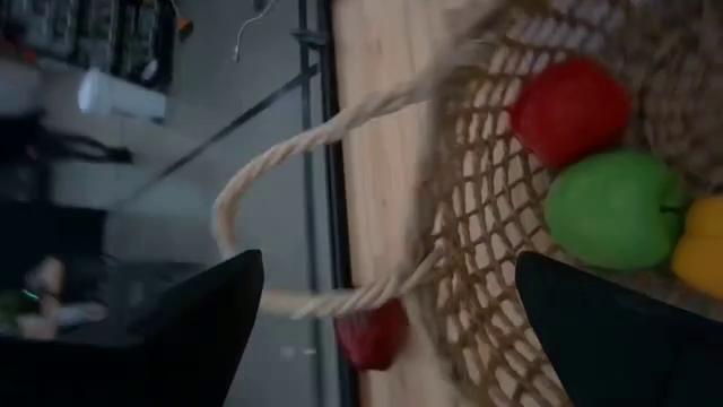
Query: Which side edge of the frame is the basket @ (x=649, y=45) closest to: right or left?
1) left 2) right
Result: 2
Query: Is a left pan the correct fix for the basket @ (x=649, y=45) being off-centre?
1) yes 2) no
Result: 2
